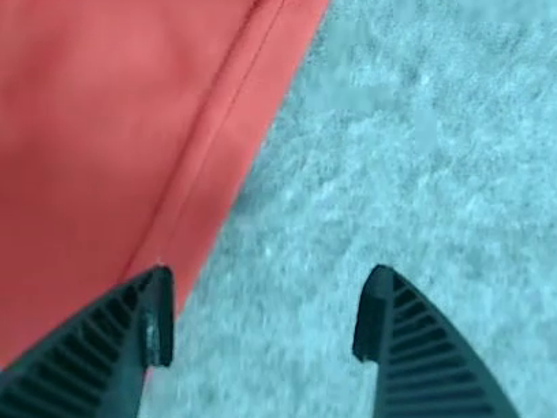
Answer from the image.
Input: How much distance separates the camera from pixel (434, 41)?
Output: 17.8 centimeters
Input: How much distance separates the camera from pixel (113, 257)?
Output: 16.1 centimeters
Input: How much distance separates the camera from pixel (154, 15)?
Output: 16.3 centimeters
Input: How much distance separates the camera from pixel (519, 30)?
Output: 18.1 centimeters
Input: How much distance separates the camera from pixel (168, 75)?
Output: 16.3 centimeters
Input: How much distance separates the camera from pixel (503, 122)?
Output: 17.9 centimeters
